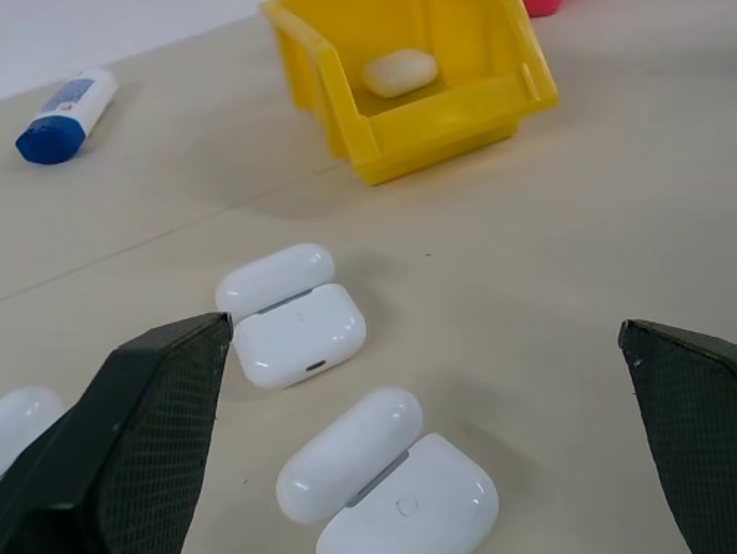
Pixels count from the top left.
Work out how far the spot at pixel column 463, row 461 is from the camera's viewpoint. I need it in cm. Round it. 17 centimeters
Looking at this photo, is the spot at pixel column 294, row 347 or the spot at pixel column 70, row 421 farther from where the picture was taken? the spot at pixel column 294, row 347
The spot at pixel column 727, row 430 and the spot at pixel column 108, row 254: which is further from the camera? the spot at pixel column 108, row 254
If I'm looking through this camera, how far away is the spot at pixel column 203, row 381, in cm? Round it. 9 centimeters
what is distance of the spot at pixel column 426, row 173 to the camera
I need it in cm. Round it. 32 centimeters
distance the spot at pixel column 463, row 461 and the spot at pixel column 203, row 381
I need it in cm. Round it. 11 centimeters
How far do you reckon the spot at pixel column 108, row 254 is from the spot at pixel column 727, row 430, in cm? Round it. 33 centimeters
